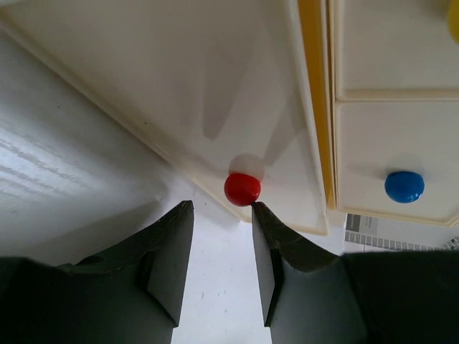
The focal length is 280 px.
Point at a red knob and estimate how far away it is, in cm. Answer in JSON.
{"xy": [242, 188], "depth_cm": 14.4}
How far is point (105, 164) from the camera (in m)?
0.111
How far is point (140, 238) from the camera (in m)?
0.093
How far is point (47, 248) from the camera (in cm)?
9.3
